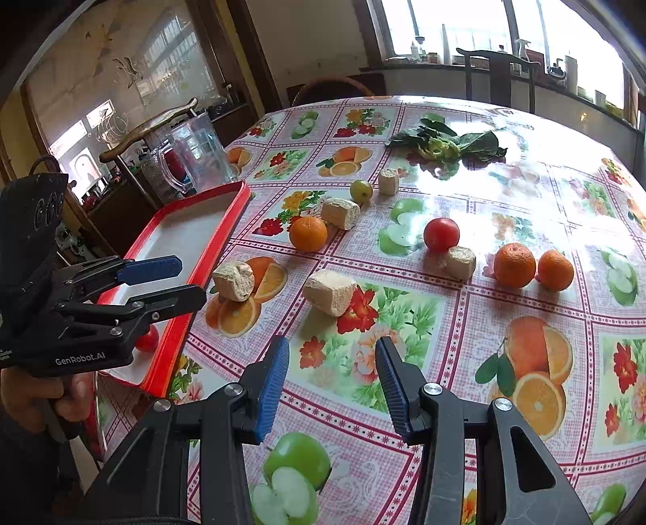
(1) If I'm looking through this camera, how far away is the point at (408, 116)?
Solution: about 35.5 cm
(2) How far is the point at (369, 220) to the point at (231, 229)?
Solution: about 16.7 cm
(3) Estimate, in the real 3D scene, the distance from the point at (408, 116) to the point at (316, 366).
Solution: about 42.2 cm
(4) Which of the point at (186, 371) or the point at (231, 229) is the shorter distance from the camera?
Solution: the point at (186, 371)
(5) Ranking the point at (501, 391) and the point at (369, 220) by distance from the camera, which comes out farther?
Solution: the point at (369, 220)
(6) Give the depth of the point at (512, 227) relative to the camera.
Solution: about 19.3 cm
(7) What's the depth of the point at (316, 366) in this frame?
Solution: about 16.2 cm
